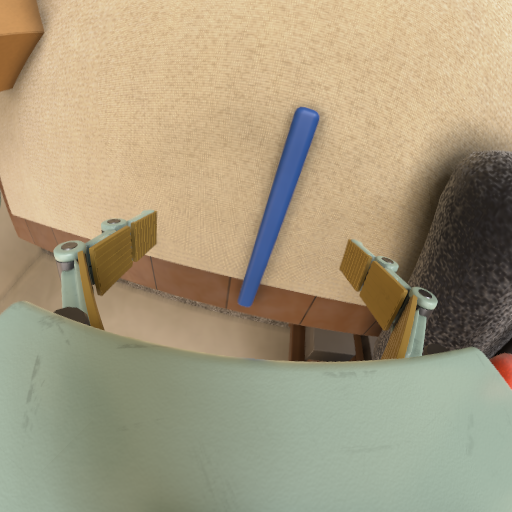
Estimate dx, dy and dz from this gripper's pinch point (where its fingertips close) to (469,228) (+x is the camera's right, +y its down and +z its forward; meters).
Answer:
(0.184, -0.009, -0.070)

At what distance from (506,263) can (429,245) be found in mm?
101

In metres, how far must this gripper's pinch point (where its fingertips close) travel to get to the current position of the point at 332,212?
0.111

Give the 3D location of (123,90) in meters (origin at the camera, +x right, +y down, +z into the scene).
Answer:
(-0.154, -0.192, 0.180)

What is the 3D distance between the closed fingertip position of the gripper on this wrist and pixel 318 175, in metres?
0.103

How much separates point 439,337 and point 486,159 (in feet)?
0.617

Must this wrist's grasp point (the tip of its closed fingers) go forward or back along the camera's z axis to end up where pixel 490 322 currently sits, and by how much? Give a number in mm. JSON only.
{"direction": "back", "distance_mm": 74}

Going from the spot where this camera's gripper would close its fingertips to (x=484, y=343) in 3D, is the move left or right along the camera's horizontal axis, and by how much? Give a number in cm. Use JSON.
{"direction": "right", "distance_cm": 25.0}

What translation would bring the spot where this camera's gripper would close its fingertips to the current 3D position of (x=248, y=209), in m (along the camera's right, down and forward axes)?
(-0.005, -0.041, 0.064)

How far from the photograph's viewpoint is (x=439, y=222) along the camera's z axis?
17.7cm

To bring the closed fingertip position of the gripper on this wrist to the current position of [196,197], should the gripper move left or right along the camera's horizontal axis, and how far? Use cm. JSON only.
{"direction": "left", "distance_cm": 6.9}

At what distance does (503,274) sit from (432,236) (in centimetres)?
9.7

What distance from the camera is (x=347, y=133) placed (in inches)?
7.49

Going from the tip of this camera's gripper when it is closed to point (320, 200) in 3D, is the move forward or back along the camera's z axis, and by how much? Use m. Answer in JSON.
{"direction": "forward", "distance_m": 0.043}

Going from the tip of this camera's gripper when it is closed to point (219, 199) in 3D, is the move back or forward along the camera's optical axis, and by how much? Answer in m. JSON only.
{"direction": "forward", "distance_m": 0.061}

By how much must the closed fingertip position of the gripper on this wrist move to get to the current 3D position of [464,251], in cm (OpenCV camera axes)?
(18.7, 1.0, -6.1)

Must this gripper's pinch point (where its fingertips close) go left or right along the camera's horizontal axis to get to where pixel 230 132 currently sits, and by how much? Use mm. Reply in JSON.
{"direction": "left", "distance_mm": 23}

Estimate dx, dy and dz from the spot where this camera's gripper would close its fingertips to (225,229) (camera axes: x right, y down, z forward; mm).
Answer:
(-36, -20, 87)

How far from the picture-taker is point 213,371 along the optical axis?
2.8 cm

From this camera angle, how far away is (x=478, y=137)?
5.69 inches
